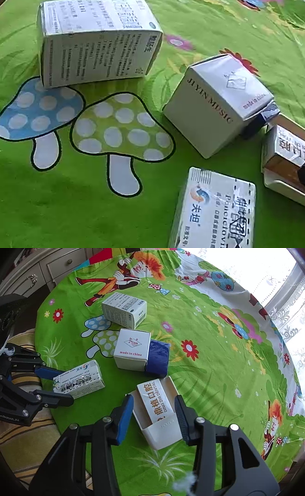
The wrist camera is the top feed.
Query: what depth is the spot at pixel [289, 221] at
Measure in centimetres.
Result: 15.8 centimetres
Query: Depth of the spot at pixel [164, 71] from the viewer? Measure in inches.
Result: 8.0 inches
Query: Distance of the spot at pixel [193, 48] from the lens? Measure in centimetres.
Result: 23.5 centimetres
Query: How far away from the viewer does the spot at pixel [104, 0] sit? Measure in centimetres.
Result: 16.9 centimetres
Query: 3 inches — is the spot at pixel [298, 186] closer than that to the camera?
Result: No
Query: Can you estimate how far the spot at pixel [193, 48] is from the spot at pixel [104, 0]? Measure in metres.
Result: 0.093 metres
